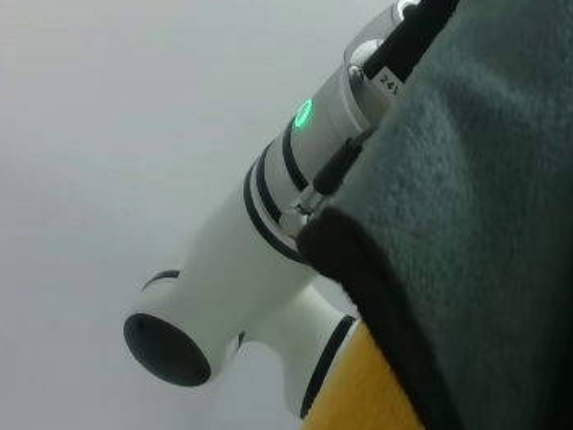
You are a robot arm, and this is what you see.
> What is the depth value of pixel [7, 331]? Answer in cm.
approx. 76.1 cm
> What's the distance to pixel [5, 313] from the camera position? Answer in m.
approx. 0.763 m
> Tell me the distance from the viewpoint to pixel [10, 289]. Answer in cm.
approx. 76.7 cm
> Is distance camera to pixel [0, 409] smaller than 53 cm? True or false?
false
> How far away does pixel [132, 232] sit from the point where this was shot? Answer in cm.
approx. 79.2 cm
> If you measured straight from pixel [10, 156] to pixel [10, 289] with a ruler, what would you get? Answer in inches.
approx. 4.1 in
